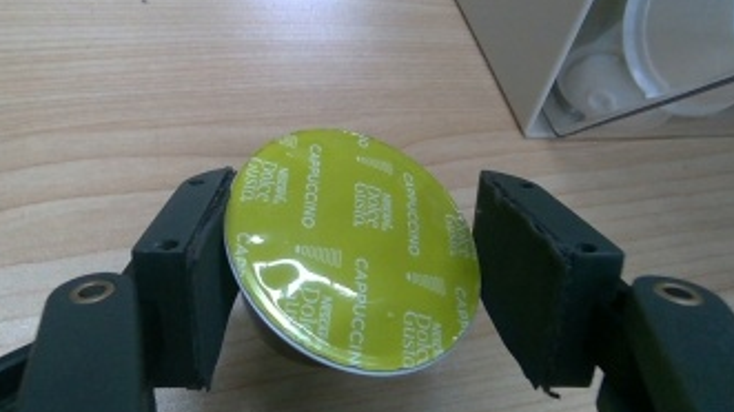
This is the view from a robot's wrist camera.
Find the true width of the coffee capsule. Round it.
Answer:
~5 cm.
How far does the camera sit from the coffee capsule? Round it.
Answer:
~8 cm.
